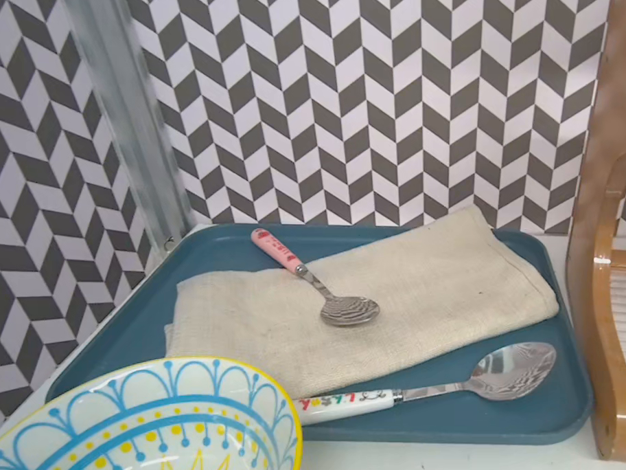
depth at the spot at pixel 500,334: 287 millimetres.
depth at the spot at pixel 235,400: 246 millimetres.
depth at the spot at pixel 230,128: 505 millimetres.
